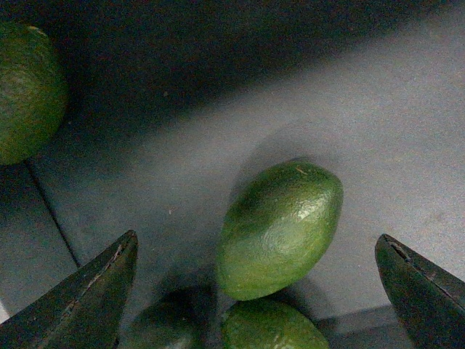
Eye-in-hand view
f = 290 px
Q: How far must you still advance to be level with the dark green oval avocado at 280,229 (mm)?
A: 27
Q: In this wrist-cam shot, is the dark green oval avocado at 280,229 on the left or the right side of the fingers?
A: right
